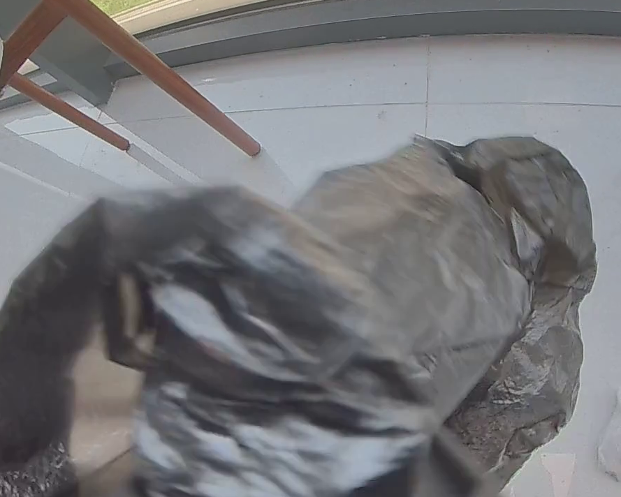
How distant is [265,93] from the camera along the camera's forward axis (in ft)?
2.054

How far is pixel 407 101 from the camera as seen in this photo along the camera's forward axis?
52.5cm

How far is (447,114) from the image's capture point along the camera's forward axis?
49.8cm

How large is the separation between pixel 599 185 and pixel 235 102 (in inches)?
24.45

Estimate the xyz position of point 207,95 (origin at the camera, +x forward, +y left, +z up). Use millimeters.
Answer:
(680, 212, 308)

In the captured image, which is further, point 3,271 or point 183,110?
point 3,271

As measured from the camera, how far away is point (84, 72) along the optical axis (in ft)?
2.416

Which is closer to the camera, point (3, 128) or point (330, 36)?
point (330, 36)

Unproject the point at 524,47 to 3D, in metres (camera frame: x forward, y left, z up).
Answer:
(0.472, -0.350, 0.309)

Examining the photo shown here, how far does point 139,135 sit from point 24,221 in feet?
1.472

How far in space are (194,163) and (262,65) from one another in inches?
9.23

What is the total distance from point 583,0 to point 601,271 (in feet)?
1.357

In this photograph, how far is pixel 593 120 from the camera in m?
0.417

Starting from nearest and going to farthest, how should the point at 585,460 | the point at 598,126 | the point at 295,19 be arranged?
the point at 585,460
the point at 598,126
the point at 295,19

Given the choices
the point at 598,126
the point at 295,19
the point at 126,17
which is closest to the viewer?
the point at 598,126

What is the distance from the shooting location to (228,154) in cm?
62.3

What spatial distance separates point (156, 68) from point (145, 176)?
1.173ft

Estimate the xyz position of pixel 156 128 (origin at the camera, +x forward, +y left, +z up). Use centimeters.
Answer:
(71.3, 33.5, 25.1)

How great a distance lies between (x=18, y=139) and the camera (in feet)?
3.173

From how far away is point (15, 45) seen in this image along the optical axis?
9.74 inches

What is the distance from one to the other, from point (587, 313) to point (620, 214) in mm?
137

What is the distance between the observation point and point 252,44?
626 millimetres

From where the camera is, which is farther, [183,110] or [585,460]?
[183,110]
